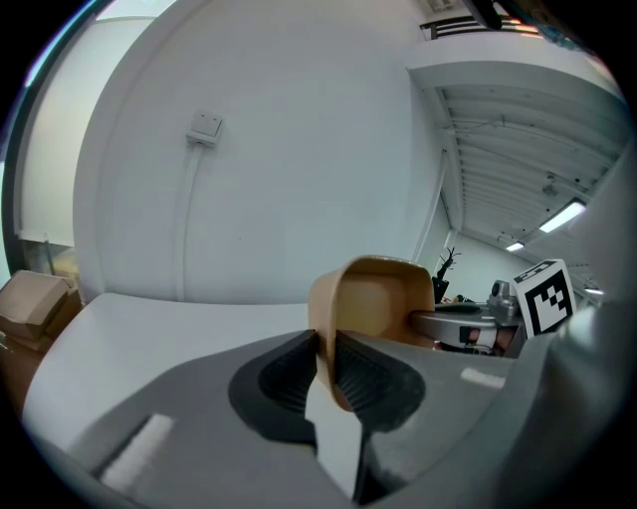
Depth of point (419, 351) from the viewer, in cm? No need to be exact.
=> 6 centimetres.
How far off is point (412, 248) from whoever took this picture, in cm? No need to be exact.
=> 143 centimetres or so.
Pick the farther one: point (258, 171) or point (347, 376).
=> Looks like point (258, 171).
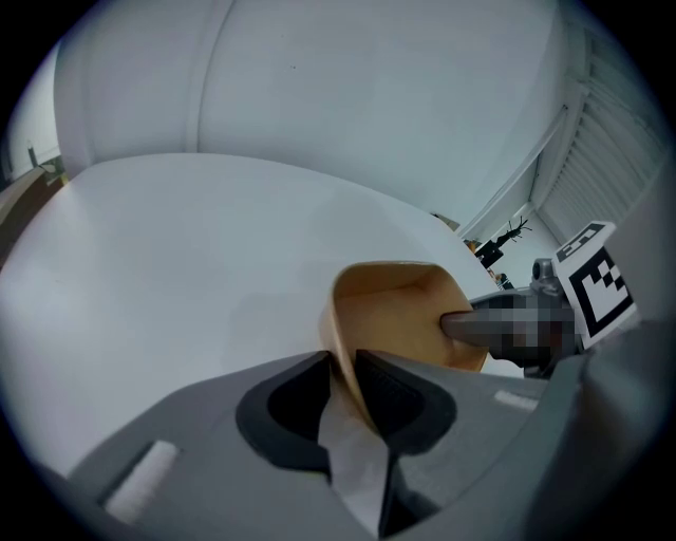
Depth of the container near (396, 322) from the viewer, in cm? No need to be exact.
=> 14 centimetres.
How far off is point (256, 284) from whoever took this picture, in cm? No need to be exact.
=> 13 centimetres or so.
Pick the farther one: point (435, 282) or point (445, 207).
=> Looks like point (445, 207).
